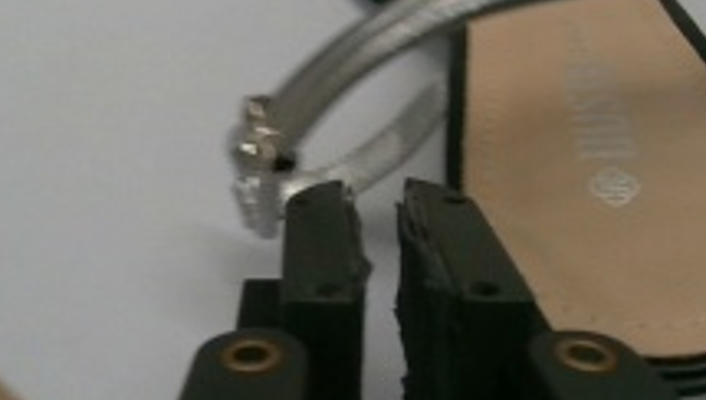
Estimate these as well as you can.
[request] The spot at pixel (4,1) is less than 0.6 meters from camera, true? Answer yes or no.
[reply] Yes.
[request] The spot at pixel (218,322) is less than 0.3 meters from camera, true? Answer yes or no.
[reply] Yes.
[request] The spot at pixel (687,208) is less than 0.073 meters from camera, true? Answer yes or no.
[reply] No.
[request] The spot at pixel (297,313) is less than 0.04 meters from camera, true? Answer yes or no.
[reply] No.
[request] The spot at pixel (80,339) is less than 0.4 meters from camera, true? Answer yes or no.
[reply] Yes.
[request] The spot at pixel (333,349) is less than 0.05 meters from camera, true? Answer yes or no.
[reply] No.
